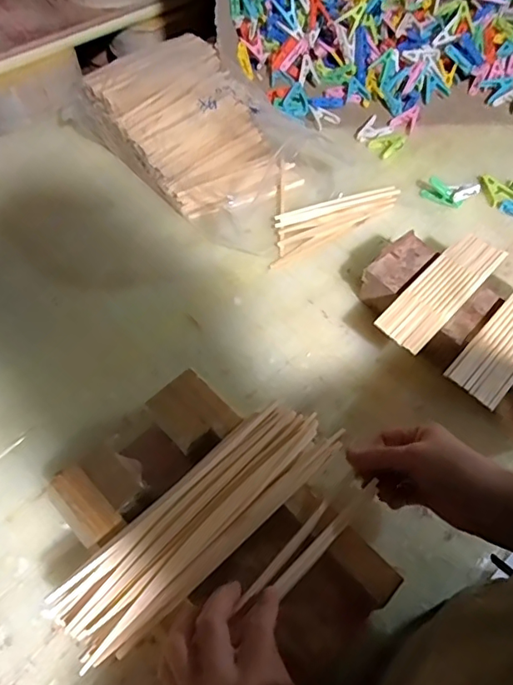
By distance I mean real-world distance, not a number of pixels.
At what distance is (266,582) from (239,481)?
0.265 ft

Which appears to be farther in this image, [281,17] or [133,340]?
[281,17]

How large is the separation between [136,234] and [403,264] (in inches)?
13.55

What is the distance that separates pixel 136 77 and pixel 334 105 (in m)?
0.313

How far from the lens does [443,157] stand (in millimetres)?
785

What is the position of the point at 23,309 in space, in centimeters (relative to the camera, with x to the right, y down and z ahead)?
(-28.3, -4.0, 62.6)

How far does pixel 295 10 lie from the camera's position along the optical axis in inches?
32.92

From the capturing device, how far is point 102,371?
0.588 metres

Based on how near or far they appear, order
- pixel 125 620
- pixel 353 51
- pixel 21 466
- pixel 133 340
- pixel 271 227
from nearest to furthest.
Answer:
pixel 125 620
pixel 21 466
pixel 133 340
pixel 271 227
pixel 353 51

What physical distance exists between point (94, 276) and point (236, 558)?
0.383m

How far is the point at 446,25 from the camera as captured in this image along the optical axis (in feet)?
2.758

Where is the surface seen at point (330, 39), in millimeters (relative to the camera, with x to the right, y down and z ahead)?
(121, -498, 848)

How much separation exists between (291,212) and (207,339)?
8.34 inches

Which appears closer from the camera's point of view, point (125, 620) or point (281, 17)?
point (125, 620)

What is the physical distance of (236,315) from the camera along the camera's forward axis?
61.7 cm

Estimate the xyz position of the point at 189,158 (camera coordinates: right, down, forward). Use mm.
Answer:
(-89, -244, 687)

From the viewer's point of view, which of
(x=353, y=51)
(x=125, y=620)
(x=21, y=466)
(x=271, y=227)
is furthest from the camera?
(x=353, y=51)

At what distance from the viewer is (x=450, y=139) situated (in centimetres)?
80.8

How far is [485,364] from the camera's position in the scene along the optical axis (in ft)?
1.631

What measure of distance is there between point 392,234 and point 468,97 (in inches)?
13.41

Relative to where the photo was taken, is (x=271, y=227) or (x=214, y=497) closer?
(x=214, y=497)

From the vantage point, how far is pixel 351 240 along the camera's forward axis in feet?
2.242

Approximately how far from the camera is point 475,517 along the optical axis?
0.403m
